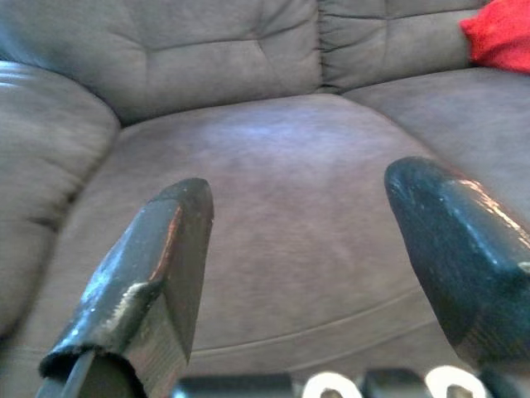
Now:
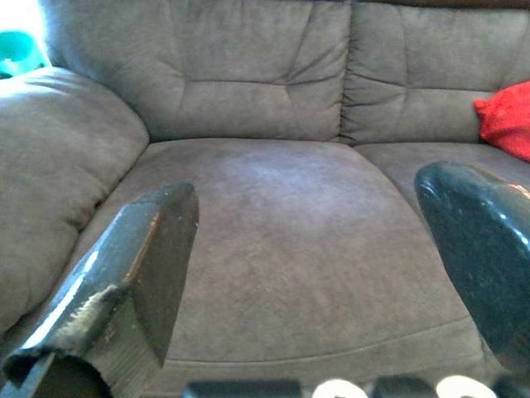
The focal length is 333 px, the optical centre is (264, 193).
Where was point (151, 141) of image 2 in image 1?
[122, 125]
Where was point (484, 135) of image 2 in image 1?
[477, 56]
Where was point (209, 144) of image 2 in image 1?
[185, 117]
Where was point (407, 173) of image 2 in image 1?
[403, 108]
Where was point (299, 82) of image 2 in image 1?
[270, 33]
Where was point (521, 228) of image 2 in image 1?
on the gripper
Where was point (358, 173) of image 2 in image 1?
[352, 116]
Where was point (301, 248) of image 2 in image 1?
[309, 202]
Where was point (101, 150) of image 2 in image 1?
[64, 139]
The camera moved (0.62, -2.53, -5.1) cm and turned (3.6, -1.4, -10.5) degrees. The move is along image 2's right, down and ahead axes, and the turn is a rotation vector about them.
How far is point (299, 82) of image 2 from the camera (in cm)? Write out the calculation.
In image 1: (270, 33)
Lens distortion: small
Corrected for the turn = (270, 33) rotated by (-3.6, 1.4, 10.5) degrees = (304, 62)
Shift in y = 62 − 82 = -20 px
Pixels from centre = 62 − 193 = -131 px
Depth = (focal length × move down − pixels from centre × move ahead) / shift = (333 × (-2.53) − (-131) × (-5.1)) / (-20) = (-842.49 − 668.1) / (-20) = -1510.59 / (-20) = 75.5 cm
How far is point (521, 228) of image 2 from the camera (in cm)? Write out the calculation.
In image 1: it moves with the camera, so can't triangulate
Depth by eye ≈ 6.2 cm
